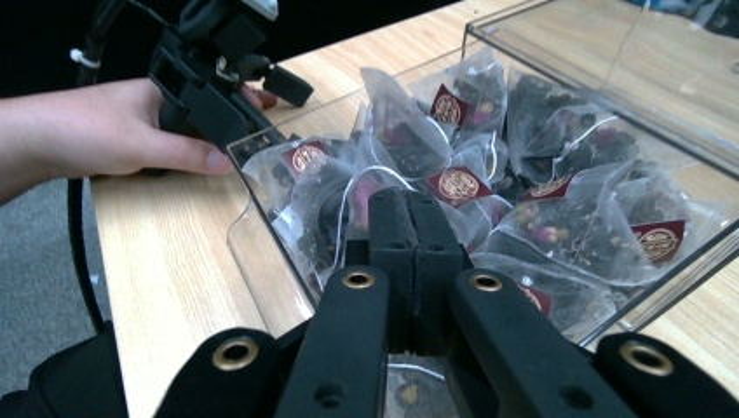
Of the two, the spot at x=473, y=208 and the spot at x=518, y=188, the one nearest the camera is the spot at x=473, y=208.
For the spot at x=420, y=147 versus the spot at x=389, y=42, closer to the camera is the spot at x=420, y=147.
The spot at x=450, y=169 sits 0.153 m from the camera.
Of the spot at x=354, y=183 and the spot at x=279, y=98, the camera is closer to the spot at x=354, y=183.
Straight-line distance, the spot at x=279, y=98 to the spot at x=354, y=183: 0.240 m.
